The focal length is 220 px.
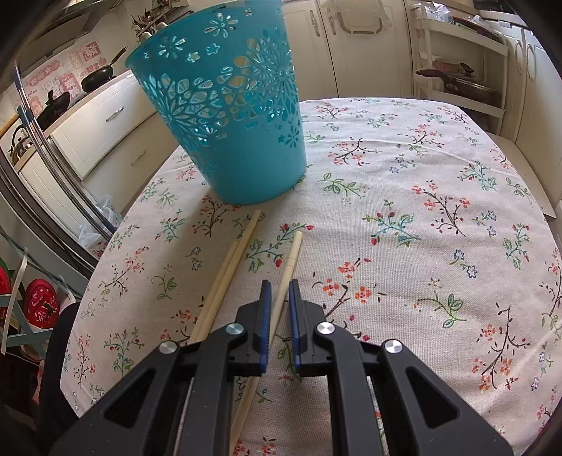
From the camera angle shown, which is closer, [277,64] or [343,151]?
[277,64]

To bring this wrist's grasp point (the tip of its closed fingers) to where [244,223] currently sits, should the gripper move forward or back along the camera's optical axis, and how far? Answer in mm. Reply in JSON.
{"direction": "forward", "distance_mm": 49}

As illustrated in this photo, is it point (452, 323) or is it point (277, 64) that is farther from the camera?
point (277, 64)

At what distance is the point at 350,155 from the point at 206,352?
0.207 meters

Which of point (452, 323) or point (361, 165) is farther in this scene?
point (361, 165)

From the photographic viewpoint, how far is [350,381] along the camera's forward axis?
5.1cm

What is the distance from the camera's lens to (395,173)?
0.554 ft

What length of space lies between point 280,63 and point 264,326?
15.3cm

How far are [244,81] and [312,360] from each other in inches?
5.74

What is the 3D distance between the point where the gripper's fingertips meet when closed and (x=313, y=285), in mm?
20

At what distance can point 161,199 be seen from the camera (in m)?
0.239

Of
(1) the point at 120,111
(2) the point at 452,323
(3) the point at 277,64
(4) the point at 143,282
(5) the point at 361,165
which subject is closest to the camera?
(2) the point at 452,323

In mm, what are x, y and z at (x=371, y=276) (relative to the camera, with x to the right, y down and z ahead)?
(55, 25, 122)

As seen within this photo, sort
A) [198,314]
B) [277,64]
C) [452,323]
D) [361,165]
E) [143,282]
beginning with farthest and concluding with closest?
[361,165] → [143,282] → [198,314] → [277,64] → [452,323]

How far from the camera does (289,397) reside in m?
0.090

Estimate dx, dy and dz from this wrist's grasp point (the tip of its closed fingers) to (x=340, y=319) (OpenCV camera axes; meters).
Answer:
(0.032, 0.011, -0.018)

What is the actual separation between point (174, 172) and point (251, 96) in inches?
8.24

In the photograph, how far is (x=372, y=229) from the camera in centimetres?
14.2

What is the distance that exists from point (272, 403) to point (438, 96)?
2.970 ft

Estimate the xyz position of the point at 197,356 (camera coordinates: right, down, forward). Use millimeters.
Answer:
(-31, 45, 67)

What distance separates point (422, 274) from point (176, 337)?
0.168 m

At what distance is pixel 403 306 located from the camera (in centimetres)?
10.4

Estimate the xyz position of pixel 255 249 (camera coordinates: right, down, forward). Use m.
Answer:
(-0.019, 0.011, 0.158)

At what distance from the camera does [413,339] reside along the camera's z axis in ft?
0.295

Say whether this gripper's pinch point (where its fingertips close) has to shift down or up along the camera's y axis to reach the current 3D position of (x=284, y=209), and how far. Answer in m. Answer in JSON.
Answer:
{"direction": "up", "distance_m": 0.057}

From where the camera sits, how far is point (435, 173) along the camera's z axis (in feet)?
0.512

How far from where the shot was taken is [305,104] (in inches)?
12.06
